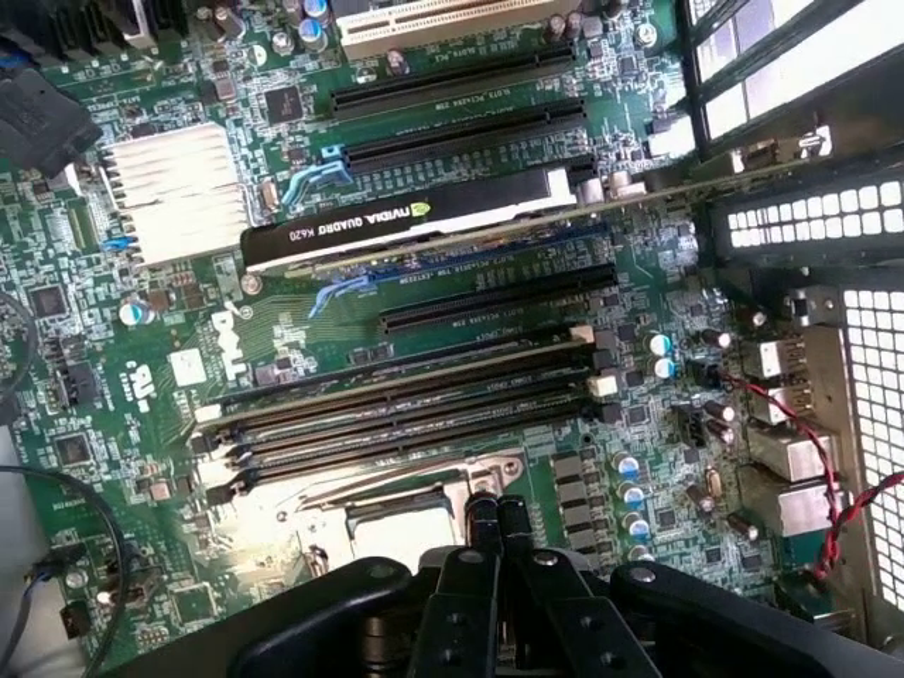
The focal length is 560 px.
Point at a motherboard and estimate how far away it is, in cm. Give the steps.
Pixel: (240, 335)
Opposite edges: (39, 345), (705, 272)
Size in pixels = sqrt((705 - 39)^2 + (345 - 272)^2) = 670 px
Actual size ≈ 25.9 cm
Distance = focal length * actual size / size in pixels = 560 * 25.9 / 670 = 21.6 cm
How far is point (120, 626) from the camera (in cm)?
22.7
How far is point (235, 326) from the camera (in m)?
0.214
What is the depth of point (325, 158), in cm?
19.3
